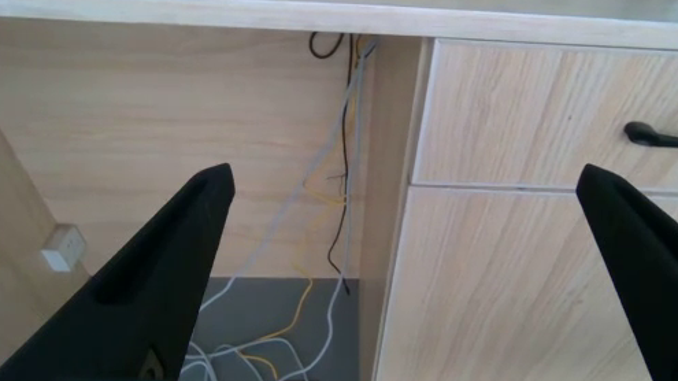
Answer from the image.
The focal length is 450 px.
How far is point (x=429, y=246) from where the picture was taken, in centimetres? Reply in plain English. The distance from the camera to point (x=429, y=246) is 42.3 centimetres.
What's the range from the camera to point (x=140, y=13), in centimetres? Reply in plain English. The estimated depth of point (x=140, y=13) from the camera is 29.0 centimetres.
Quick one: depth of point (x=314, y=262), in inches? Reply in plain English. In this image, the depth of point (x=314, y=262) is roughly 49.3 inches.
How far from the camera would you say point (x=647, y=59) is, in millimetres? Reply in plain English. The estimated depth of point (x=647, y=59) from the camera is 286 millimetres.
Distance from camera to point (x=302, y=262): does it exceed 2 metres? no
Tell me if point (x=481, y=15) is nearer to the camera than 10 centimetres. no
